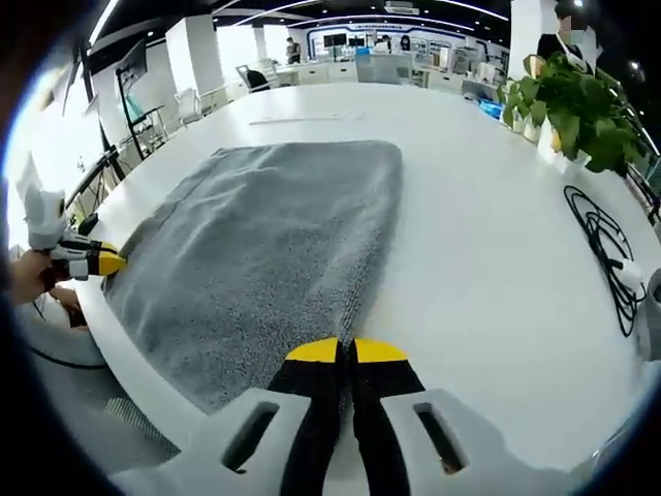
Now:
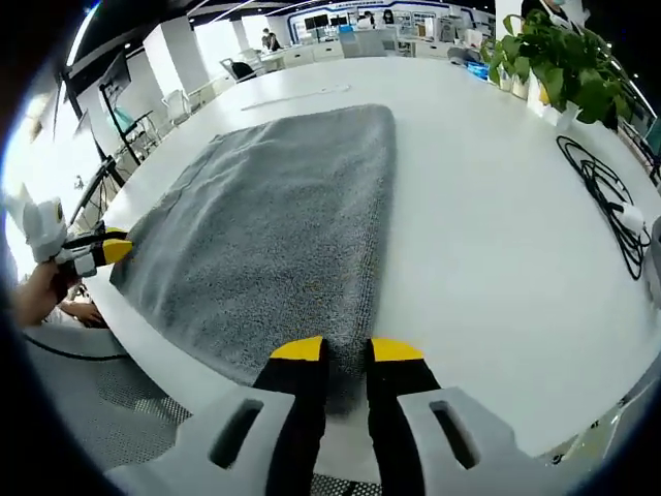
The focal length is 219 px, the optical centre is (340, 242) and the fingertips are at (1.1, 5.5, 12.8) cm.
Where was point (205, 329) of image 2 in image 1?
[186, 364]
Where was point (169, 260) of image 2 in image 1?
[156, 281]
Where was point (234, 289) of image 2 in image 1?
[218, 331]
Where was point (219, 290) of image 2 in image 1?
[202, 328]
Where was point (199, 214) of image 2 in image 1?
[190, 237]
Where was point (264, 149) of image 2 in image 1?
[263, 177]
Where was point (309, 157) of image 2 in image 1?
[310, 193]
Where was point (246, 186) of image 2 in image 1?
[240, 216]
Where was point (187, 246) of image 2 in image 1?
[174, 270]
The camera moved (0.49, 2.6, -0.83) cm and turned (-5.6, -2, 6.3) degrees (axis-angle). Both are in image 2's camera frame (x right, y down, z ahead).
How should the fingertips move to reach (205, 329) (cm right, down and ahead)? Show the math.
Same point in image 1: (186, 364)
Lens distortion: too large to triangulate
Depth by eye ≈ 14.0 cm
Right of the camera ≈ -10.8 cm
Down from the camera ≈ 6.9 cm
Offset = (right, down, depth) - fingertips = (-10.8, 6.9, 14.0) - (1.1, 5.5, 12.8) = (-11.9, 1.4, 1.2) cm
If I closed now, would that point be between the fingertips? no
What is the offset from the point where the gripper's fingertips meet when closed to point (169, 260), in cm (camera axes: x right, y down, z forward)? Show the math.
Same point in image 1: (156, 281)
Lens distortion: too large to triangulate
Depth by eye ≈ 18.8 cm
Right of the camera ≈ -19.0 cm
Down from the camera ≈ 2.1 cm
Offset = (right, down, depth) - fingertips = (-19.0, 2.1, 18.8) - (1.1, 5.5, 12.8) = (-20.1, -3.4, 6.0) cm
If I closed now, would that point be between the fingertips? no
